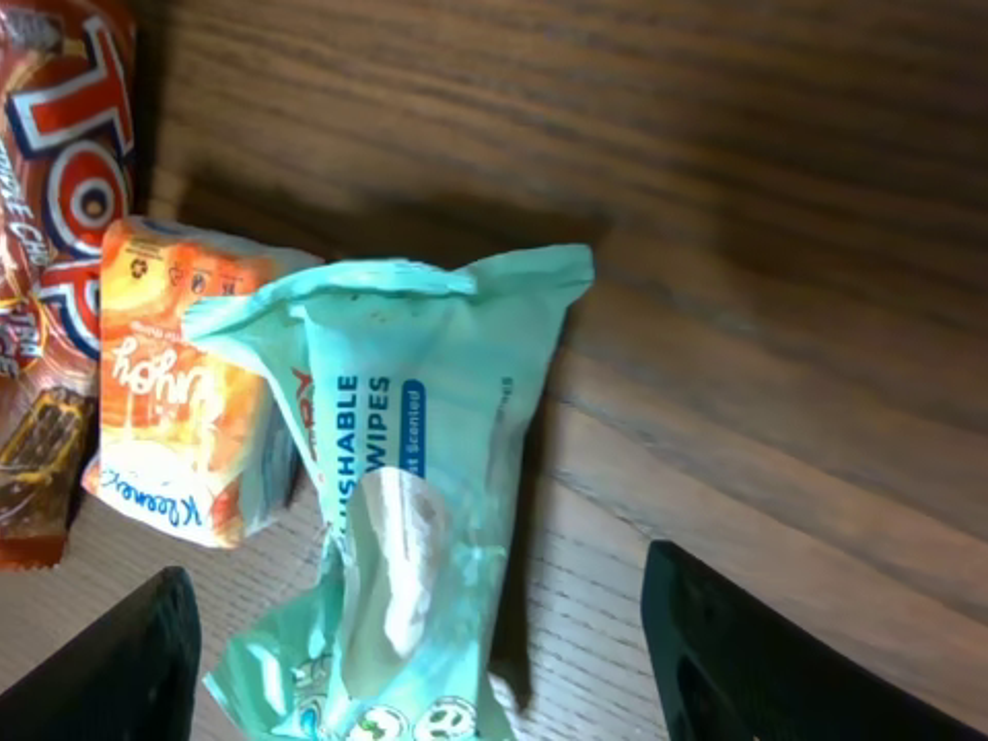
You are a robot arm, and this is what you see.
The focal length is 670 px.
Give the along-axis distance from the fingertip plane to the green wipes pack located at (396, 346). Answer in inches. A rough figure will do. 2 inches
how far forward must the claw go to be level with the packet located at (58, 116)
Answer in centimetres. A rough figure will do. 9 centimetres
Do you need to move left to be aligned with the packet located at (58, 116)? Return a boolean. True
